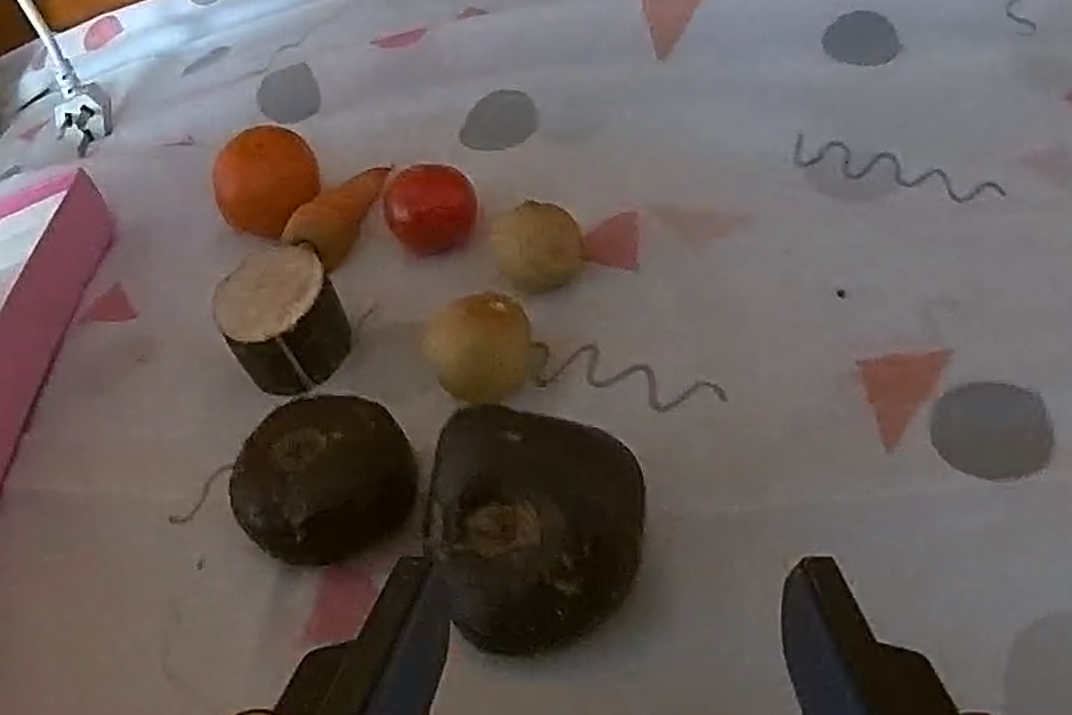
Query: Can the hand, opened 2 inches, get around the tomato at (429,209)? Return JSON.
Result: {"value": true}
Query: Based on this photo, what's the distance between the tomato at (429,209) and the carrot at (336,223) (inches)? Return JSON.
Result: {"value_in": 1.4}
